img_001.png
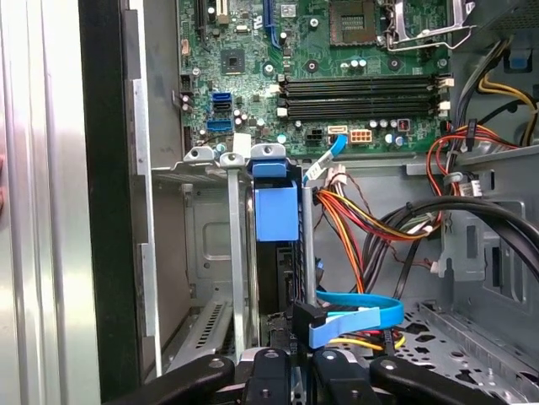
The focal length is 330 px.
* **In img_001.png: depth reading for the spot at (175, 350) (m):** 0.23
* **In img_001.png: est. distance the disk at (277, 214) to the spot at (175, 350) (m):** 0.14
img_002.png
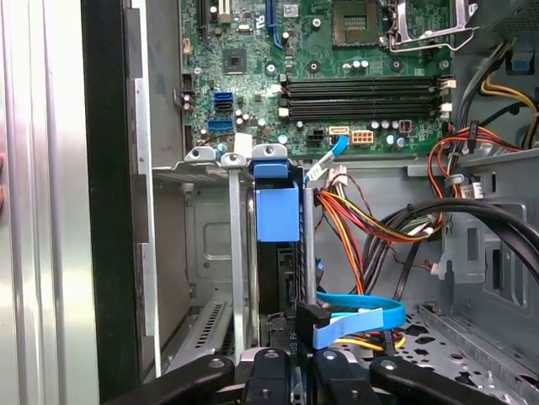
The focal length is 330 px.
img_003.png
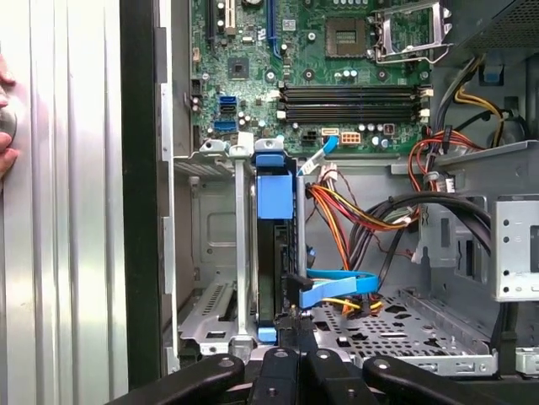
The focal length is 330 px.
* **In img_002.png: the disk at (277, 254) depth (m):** 0.17
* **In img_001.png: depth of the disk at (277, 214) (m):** 0.17
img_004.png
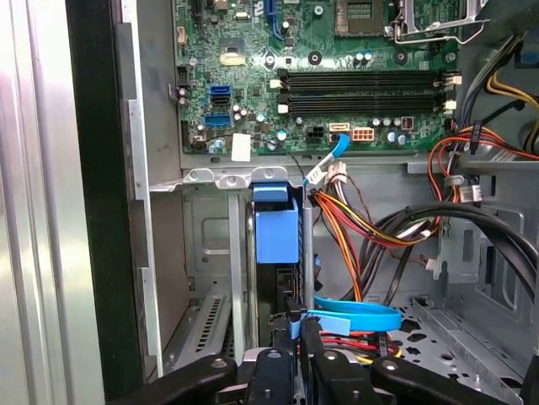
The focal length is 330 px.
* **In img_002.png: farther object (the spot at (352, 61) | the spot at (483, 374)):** spot at (352, 61)
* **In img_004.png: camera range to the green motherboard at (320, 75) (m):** 0.29
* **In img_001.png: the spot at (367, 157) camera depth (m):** 0.32
